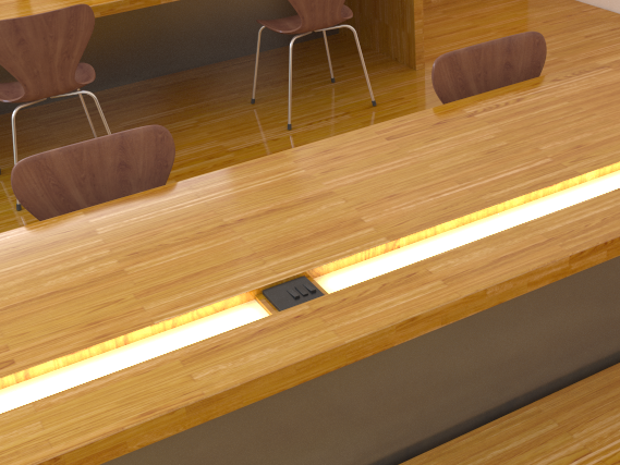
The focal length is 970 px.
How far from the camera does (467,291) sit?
5.72ft

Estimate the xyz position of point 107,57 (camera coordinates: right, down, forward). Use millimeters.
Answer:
(-947, -820, 4484)

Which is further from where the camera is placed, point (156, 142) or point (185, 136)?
point (185, 136)

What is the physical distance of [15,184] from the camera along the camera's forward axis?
219cm

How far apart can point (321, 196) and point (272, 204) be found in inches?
4.3

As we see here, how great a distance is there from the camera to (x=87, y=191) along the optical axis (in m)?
2.28

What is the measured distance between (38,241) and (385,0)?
9.41 ft

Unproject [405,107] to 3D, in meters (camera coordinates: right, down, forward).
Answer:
(0.41, -0.53, 4.07)

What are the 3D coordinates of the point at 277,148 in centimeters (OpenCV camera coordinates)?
(-13, -33, 381)

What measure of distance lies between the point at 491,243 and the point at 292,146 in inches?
79.2

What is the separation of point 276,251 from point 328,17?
7.06 ft

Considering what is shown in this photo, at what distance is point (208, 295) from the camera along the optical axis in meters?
1.80

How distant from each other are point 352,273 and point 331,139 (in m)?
0.59

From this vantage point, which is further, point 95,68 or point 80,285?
point 95,68

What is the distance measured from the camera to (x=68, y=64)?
3.40m

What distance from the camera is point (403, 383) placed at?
5.80ft

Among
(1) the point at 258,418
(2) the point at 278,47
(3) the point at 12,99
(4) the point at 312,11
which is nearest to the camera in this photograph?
(1) the point at 258,418

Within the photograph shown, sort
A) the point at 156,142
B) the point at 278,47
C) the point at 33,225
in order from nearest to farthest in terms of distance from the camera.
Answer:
the point at 33,225 < the point at 156,142 < the point at 278,47

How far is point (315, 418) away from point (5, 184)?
94.0 inches

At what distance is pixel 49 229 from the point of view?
2.08 m

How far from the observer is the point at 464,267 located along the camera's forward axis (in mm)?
1815

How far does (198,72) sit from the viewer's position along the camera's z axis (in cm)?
466

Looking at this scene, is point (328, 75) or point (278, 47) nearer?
point (328, 75)
